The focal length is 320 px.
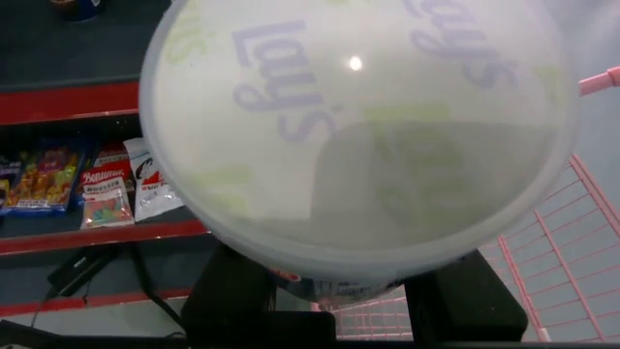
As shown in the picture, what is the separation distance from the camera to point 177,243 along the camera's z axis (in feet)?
3.755

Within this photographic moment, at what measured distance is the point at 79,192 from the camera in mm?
806

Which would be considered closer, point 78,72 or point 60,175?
point 78,72

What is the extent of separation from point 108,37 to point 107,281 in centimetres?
94.9

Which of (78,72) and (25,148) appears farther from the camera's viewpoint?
(25,148)

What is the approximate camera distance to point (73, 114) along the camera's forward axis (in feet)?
1.403

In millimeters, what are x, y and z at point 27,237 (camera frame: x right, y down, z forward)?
(-673, 150, 769)

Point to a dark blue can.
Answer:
[359,126]

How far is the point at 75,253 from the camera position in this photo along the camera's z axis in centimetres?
112.7

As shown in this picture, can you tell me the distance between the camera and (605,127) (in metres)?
1.494

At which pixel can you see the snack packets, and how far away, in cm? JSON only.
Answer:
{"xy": [106, 184], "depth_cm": 78.7}

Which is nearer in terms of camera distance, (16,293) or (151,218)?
(151,218)

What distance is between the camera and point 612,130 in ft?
4.864

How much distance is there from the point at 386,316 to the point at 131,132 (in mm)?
990

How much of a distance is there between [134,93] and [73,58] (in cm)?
12.9

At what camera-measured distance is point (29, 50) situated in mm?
468

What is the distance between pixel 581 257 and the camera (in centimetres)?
118.3

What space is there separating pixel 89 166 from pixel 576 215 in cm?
171.8

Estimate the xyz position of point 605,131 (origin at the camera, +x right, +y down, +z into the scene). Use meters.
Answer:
(1.408, -0.210, 1.484)
